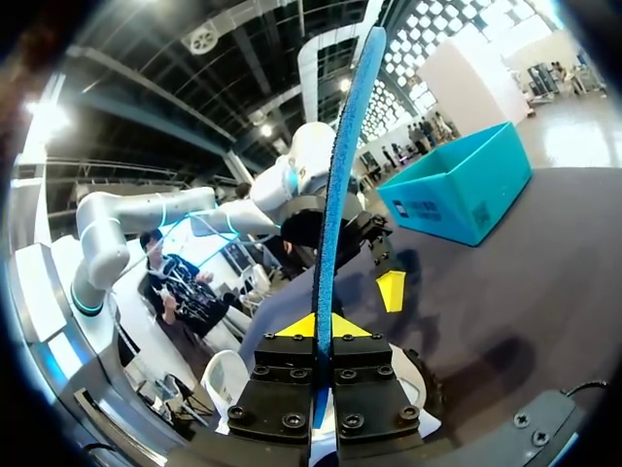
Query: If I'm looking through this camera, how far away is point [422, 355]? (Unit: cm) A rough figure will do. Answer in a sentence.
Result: The estimated depth of point [422, 355] from the camera is 20 cm.
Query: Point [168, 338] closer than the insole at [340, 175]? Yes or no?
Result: No.
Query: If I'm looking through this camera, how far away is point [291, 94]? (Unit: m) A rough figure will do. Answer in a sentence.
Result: The distance between the lens and point [291, 94] is 5.07 m.
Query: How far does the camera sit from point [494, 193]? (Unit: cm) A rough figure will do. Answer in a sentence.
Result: In this image, the depth of point [494, 193] is roughly 28 cm.
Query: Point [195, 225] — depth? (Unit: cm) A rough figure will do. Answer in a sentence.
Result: The distance between the lens and point [195, 225] is 58 cm.
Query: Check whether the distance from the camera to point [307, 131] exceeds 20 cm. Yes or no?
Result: Yes.
